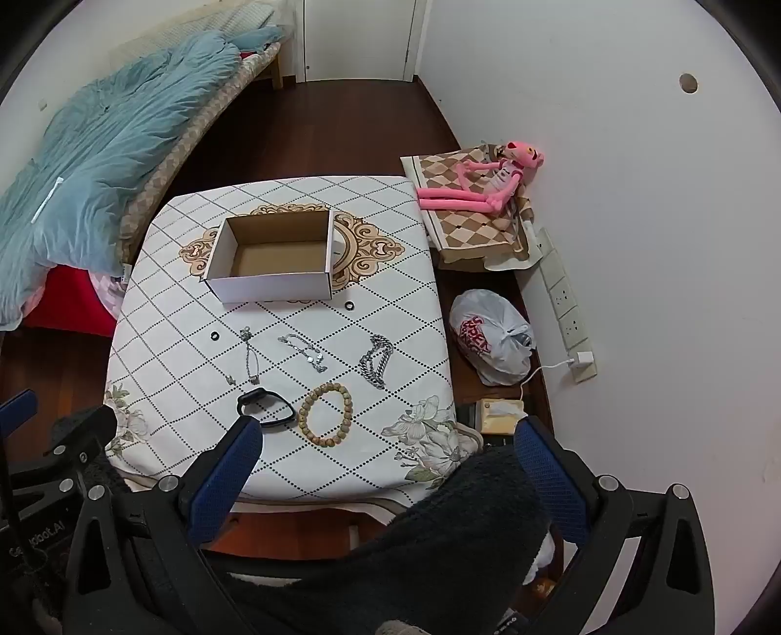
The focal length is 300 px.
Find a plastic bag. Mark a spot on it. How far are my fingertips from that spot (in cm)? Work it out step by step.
Where the fingertips would meet: pixel (390, 415), depth ~ 12.9 cm
Plastic bag: pixel (491, 342), depth ~ 72.7 cm
Forward = object depth - fingertip depth = 72.7 - 12.9 = 59.8 cm
Right of the fingertips ~ 25.7 cm
Down from the fingertips ~ -1.0 cm
Total distance = sqrt(forward**2 + right**2 + down**2) = sqrt(59.8**2 + 25.7**2 + (-1.0)**2) = 65.1 cm
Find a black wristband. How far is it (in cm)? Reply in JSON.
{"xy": [266, 408], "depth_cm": 36.4}
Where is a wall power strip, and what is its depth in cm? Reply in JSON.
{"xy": [566, 303], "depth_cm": 68.6}
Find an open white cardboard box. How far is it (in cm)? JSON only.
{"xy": [274, 286], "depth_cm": 39.0}
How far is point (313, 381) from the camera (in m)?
0.386
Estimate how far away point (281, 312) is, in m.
0.422
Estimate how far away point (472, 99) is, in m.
1.019
